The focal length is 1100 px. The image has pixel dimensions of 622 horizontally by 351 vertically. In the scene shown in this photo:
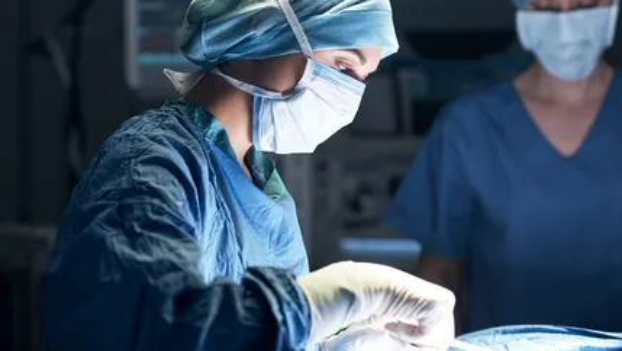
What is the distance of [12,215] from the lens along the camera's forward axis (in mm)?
3676

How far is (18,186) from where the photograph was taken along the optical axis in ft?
12.0

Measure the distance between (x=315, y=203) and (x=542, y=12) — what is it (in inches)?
38.6

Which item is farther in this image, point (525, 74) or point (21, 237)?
point (21, 237)

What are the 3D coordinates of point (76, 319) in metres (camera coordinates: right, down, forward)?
(-0.21, 0.13, 1.00)

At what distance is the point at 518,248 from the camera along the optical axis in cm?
192

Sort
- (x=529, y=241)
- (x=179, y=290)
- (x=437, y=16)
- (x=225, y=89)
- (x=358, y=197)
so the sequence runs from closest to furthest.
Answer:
(x=179, y=290) → (x=225, y=89) → (x=529, y=241) → (x=358, y=197) → (x=437, y=16)

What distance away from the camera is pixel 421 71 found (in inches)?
117

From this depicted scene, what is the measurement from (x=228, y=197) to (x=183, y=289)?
0.91 ft

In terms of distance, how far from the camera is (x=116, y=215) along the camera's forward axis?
1.03 m

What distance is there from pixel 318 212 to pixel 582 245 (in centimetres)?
97

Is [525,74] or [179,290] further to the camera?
[525,74]

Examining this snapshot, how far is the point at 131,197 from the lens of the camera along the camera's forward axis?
104 centimetres

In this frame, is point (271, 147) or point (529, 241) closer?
point (271, 147)

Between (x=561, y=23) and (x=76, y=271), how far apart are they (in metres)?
1.18

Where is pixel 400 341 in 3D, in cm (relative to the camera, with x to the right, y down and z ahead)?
(11, 20, 132)

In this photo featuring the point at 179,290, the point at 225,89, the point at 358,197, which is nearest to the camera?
the point at 179,290

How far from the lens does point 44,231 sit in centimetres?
292

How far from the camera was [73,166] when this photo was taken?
3.36 metres

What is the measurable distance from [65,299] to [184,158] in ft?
0.70

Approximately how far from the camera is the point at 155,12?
2.76 metres

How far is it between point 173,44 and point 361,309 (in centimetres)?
176

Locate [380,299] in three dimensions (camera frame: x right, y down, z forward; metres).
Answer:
(0.07, 0.13, 1.12)
